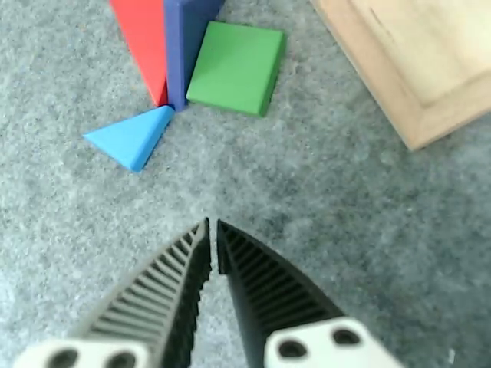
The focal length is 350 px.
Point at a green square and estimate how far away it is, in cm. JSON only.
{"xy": [238, 63], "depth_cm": 14.8}
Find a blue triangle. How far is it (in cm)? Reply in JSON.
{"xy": [130, 139], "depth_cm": 16.4}
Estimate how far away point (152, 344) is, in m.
0.075
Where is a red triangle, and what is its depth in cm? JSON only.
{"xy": [140, 18], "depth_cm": 16.9}
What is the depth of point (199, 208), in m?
0.157
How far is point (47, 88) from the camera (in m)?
0.193
